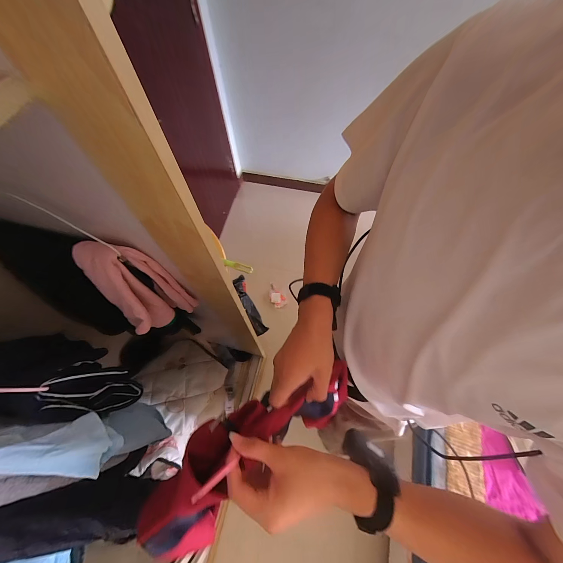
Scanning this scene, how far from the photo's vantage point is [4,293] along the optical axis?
0.607 metres

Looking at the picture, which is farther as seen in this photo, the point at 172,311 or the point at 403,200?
the point at 172,311

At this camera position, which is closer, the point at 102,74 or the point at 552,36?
the point at 552,36

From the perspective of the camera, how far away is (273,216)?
2.337 meters

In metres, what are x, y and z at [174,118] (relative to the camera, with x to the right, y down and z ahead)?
(-0.538, -0.821, 1.226)

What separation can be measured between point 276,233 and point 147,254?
2.030 meters

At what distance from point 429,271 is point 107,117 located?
0.343 metres

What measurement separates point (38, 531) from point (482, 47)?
2.487 feet

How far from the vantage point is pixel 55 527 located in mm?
371

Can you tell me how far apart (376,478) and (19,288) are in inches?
35.01

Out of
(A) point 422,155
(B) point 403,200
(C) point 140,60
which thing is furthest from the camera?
(C) point 140,60

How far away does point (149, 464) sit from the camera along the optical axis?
0.935m

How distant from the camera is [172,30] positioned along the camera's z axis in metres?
0.711

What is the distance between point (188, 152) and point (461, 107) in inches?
67.15

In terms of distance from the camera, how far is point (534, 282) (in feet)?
0.565

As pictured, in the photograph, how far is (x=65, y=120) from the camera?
0.243 meters

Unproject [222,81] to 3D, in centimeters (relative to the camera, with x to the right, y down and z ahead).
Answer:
(-26.8, -90.4, 109.8)

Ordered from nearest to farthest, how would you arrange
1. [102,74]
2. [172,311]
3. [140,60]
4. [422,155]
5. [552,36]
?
[552,36] → [102,74] → [422,155] → [172,311] → [140,60]

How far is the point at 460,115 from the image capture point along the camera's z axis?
0.651 feet

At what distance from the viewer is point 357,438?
353mm

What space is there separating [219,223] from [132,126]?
6.676 feet

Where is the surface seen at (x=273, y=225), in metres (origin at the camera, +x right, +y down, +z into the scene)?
(-0.083, -0.549, 2.401)

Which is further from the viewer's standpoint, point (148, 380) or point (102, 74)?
point (148, 380)
